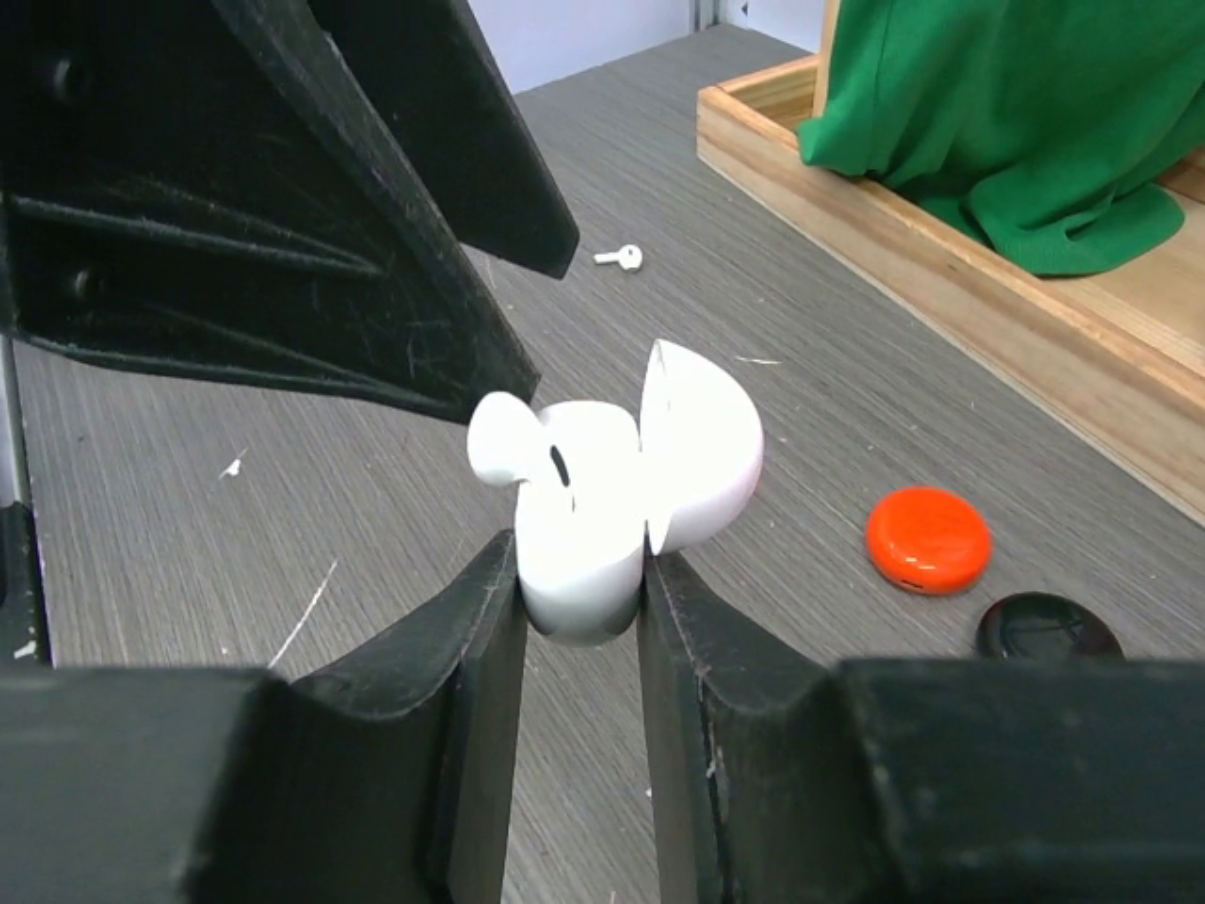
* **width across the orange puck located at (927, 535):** 1.9in
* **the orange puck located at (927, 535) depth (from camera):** 12.0in
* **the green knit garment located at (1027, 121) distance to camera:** 16.6in
